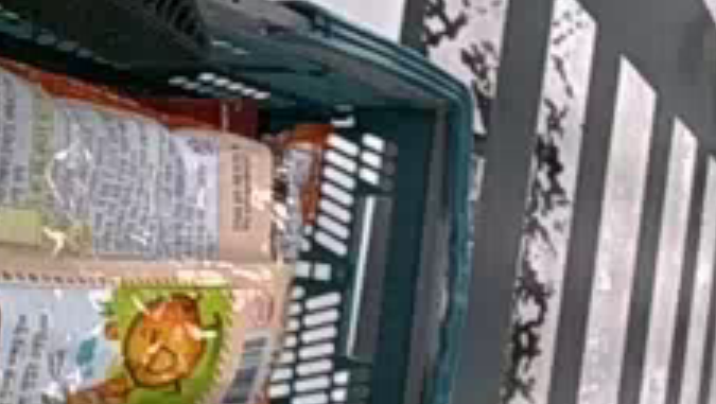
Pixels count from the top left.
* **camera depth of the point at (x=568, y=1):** 8 feet
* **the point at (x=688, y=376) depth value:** 14 feet
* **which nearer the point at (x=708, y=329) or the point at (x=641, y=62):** The point at (x=641, y=62)
